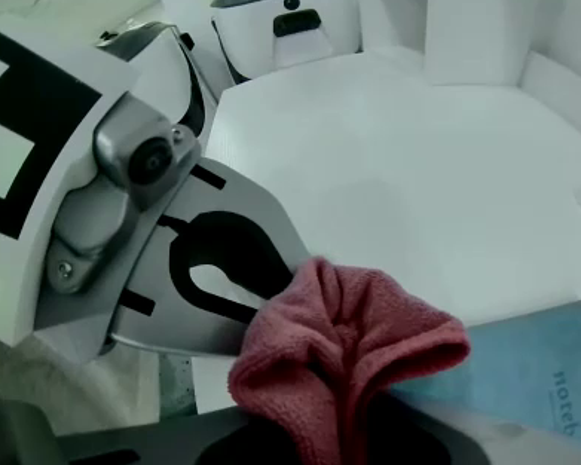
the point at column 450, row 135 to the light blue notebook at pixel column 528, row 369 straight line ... 25.3 cm.
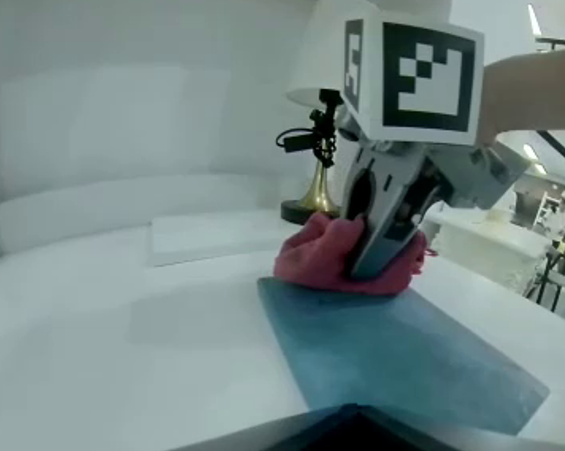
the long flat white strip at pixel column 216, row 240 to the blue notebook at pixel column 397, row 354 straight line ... 26.1 cm.
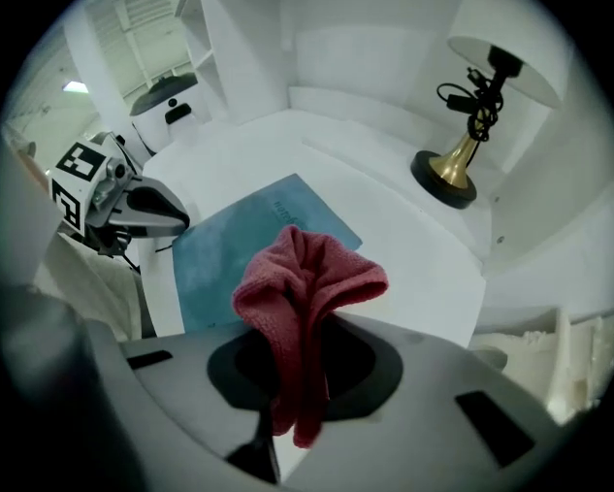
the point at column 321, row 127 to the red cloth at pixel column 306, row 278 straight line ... 39.7 cm.
